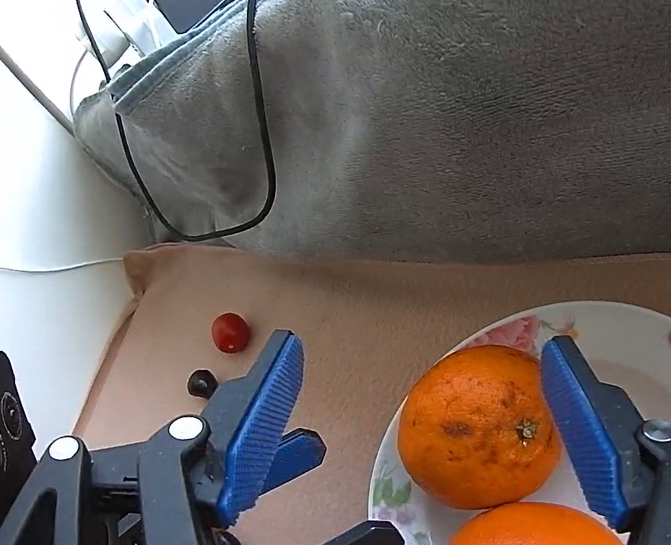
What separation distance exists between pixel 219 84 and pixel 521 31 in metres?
0.159

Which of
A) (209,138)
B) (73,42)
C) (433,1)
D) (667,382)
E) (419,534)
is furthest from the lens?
(73,42)

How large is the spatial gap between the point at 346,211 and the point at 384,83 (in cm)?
8.5

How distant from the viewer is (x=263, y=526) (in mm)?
259

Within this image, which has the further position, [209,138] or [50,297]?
[50,297]

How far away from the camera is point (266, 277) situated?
38.0cm

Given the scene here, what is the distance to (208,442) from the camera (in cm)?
8.2

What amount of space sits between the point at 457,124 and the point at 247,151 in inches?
5.66

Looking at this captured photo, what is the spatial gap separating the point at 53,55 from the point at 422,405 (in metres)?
0.503

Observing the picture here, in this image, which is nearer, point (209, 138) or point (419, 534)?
point (419, 534)

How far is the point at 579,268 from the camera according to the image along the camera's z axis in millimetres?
209

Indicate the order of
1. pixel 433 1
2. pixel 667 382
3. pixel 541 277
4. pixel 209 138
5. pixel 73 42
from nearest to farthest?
pixel 433 1
pixel 667 382
pixel 541 277
pixel 209 138
pixel 73 42

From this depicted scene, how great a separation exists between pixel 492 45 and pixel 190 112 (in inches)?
7.01

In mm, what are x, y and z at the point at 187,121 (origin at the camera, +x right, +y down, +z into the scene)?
(-90, -85, 242)

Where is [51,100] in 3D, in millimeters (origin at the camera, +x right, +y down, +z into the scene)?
(-325, -173, 393)

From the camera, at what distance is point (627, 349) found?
0.547 feet

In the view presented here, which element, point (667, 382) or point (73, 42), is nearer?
point (667, 382)

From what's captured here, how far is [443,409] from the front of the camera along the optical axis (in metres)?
0.158

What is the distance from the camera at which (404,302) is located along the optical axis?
0.281 m

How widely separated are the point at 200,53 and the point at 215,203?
156 mm

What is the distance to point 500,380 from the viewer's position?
0.157 metres

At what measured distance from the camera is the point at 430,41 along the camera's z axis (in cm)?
12.8

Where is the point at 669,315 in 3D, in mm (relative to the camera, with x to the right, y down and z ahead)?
(157, 25, 168)
